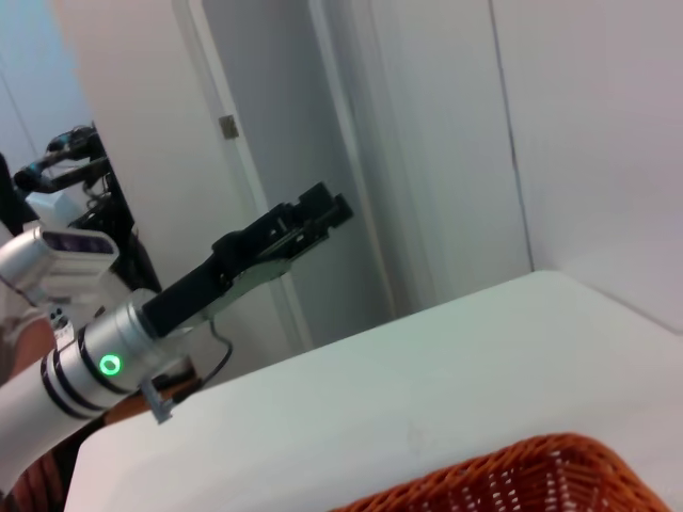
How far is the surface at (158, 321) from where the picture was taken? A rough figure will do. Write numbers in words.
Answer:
Forty-four centimetres.
